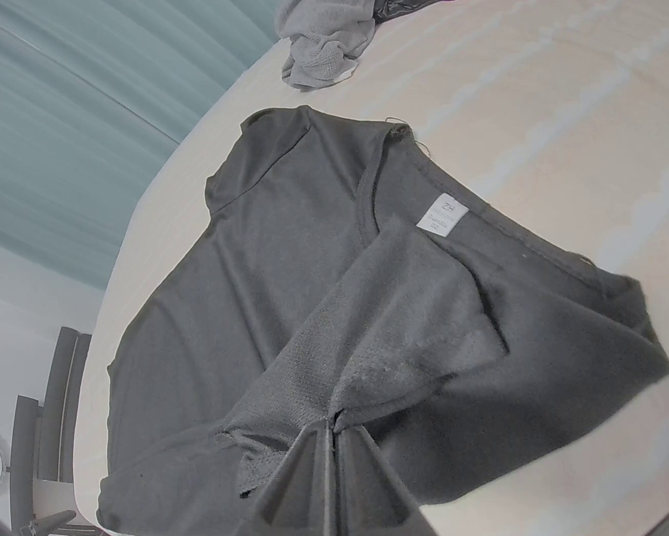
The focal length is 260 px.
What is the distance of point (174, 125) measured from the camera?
127.7 centimetres

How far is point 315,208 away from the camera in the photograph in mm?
205

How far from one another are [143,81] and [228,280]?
1601mm

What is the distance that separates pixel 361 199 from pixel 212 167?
1.378 feet

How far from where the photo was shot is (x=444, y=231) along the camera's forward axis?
0.140 metres

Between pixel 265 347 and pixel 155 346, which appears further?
pixel 155 346

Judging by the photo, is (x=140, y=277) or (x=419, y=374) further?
(x=140, y=277)

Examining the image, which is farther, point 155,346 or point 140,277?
point 140,277

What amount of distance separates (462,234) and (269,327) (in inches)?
5.27

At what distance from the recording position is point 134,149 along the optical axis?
128.7 centimetres

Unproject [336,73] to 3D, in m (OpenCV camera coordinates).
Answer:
(0.004, -0.246, 0.296)

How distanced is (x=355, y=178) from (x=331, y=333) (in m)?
0.114

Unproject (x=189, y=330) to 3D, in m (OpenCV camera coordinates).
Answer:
(-0.153, 0.064, 0.251)

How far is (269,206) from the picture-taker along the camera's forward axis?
0.247 m

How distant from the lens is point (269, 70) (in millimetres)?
624

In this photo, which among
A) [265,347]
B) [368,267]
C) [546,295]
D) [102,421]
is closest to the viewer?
[546,295]

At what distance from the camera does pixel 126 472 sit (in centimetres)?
22.0

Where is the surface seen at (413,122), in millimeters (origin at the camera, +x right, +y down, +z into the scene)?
(63, -117, 194)

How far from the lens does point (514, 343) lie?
0.094 metres

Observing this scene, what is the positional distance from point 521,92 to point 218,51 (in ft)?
5.106

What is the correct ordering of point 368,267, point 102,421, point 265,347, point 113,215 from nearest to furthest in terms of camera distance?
point 368,267 → point 265,347 → point 102,421 → point 113,215

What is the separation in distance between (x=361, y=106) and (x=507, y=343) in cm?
25.1

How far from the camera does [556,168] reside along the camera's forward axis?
0.114 metres
